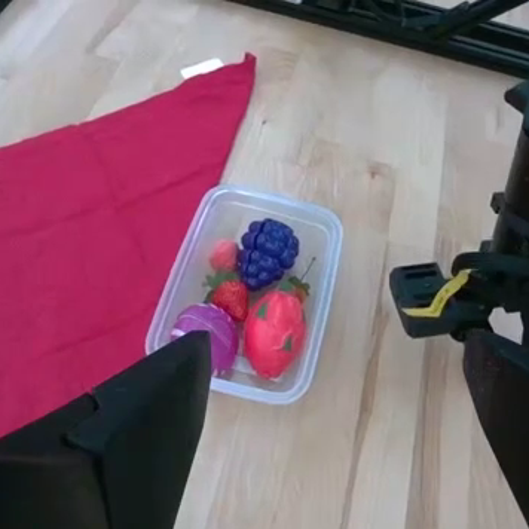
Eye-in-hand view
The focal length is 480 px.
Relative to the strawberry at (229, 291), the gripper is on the right.
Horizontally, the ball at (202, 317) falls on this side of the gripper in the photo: left
